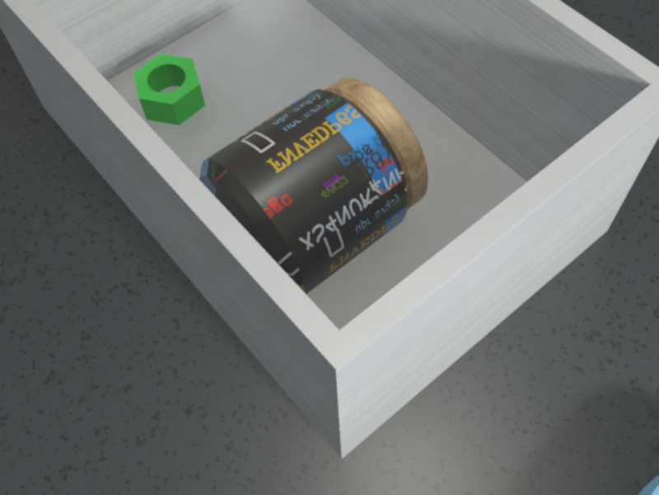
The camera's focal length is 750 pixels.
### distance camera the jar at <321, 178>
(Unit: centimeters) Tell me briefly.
Depth: 35.3 centimetres.

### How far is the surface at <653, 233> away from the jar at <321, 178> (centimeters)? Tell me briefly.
Somewhere around 20.5 centimetres.

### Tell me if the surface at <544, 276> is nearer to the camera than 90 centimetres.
Yes

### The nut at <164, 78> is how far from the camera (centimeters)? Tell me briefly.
Estimated at 48.5 centimetres.

